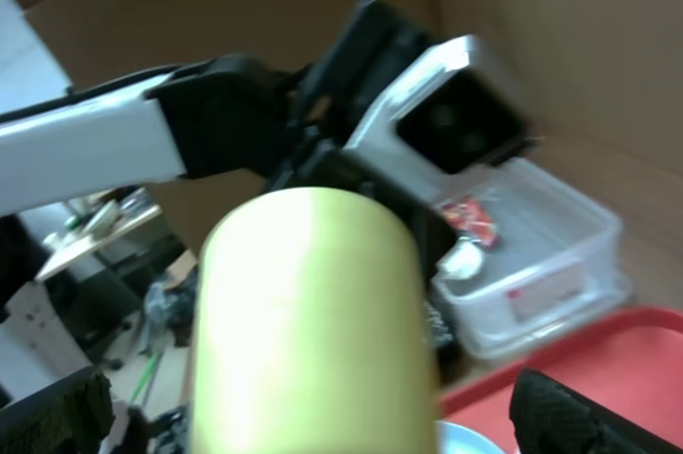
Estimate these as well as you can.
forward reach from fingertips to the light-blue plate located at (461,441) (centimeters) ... 22
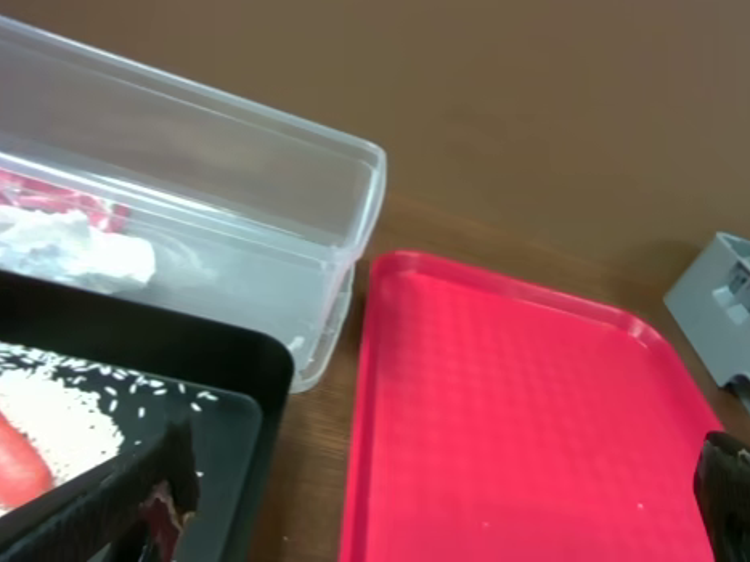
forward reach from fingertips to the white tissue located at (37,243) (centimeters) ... 20
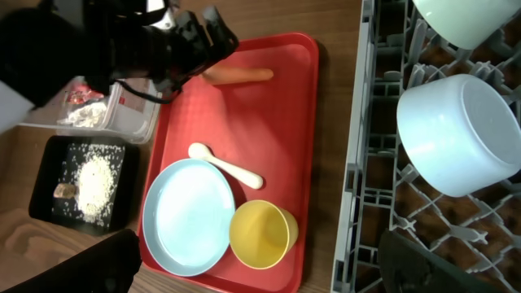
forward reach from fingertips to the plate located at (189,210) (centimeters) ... 29
